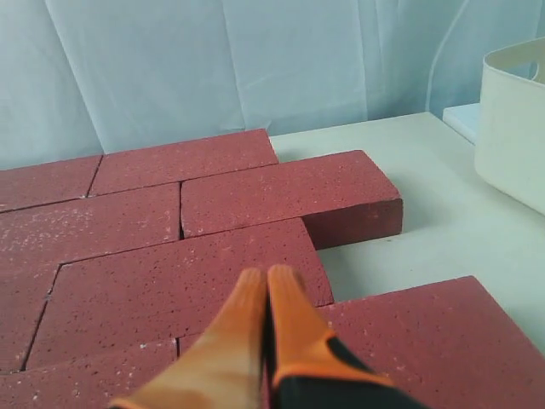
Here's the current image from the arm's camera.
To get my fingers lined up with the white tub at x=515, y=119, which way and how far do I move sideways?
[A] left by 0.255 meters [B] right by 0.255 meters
B
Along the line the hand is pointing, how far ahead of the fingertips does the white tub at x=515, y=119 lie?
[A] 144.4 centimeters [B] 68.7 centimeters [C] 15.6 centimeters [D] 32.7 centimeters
D
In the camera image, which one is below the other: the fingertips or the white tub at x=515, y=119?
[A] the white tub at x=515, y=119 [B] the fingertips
B
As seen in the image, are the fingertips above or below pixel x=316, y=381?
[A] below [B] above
B
